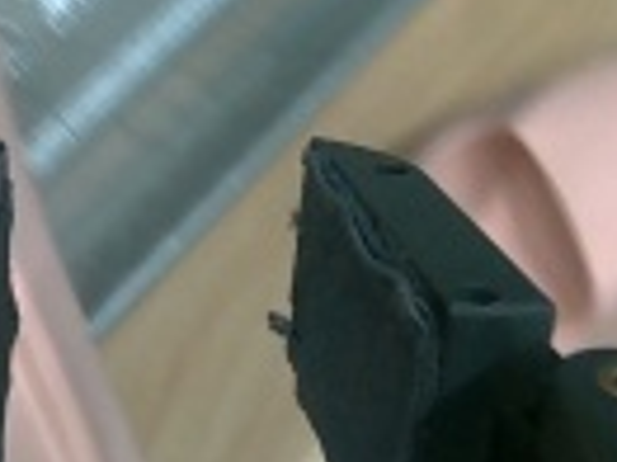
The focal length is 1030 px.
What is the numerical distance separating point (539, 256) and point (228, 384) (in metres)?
0.127

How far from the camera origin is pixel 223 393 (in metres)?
0.377

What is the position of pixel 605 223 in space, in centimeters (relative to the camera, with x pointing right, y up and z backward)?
(9.6, 0.2, -37.1)

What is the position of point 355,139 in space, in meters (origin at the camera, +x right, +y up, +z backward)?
(0.017, 0.037, -0.434)

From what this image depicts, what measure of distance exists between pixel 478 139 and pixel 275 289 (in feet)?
0.308

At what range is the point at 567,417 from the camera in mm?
78

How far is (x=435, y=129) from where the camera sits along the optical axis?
0.444 m

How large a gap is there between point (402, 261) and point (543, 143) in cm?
30.5

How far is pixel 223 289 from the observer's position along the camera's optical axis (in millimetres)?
393

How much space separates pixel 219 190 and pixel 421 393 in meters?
0.326

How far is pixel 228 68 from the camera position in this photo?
0.431 m

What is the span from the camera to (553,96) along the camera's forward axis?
0.401m

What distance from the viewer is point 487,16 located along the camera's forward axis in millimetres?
473

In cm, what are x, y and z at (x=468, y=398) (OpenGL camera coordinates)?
(1.2, -1.3, -8.6)

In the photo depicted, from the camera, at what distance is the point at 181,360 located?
1.239 feet

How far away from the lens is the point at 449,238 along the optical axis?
96 mm
